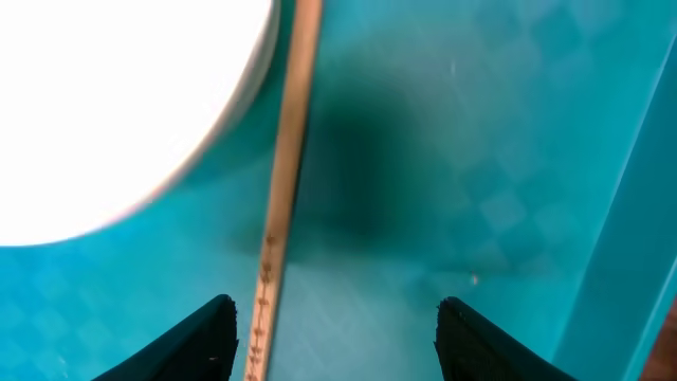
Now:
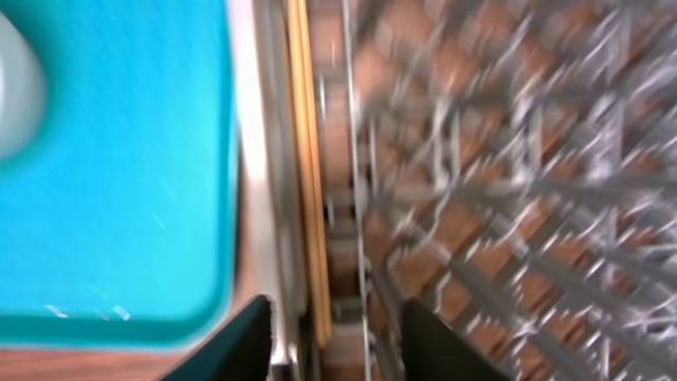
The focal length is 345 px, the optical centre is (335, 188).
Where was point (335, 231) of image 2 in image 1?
out of view
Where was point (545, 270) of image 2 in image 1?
out of view
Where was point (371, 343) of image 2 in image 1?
out of view
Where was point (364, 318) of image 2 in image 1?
out of view
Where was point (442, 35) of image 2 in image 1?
out of view
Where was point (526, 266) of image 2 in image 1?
out of view
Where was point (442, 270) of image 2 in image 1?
out of view
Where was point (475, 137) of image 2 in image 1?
out of view
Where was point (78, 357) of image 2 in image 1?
out of view
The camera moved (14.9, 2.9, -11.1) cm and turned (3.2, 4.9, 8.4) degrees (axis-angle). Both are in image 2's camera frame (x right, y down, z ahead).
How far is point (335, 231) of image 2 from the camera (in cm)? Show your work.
Match in image 1: out of view, so can't triangulate
Estimated depth ≈ 22.3 cm
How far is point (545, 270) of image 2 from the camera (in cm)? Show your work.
Match in image 1: out of view, so can't triangulate
Estimated depth ≈ 23.1 cm
